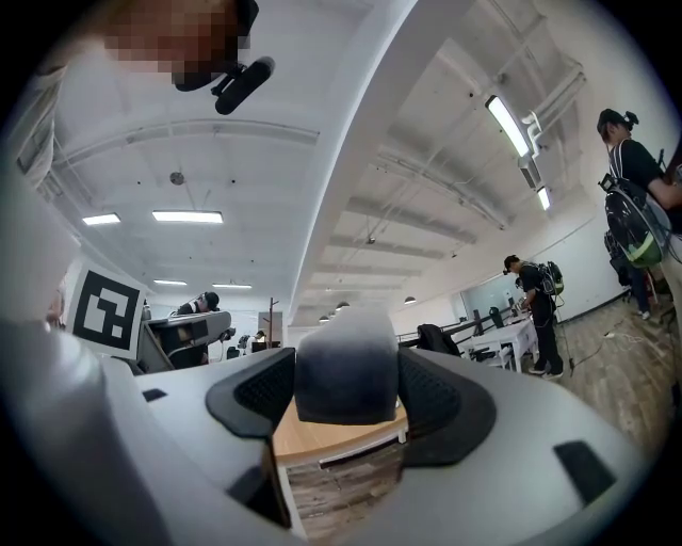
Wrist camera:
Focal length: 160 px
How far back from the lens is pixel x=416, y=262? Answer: 620 centimetres
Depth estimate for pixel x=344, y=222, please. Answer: 374 centimetres
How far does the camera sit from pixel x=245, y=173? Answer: 215 centimetres
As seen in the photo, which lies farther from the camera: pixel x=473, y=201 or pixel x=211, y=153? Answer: Pixel x=473, y=201
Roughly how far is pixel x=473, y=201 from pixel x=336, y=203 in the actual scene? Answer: 344 centimetres
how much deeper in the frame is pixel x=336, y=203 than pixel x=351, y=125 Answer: 54 centimetres
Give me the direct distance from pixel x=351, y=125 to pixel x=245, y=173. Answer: 236 centimetres
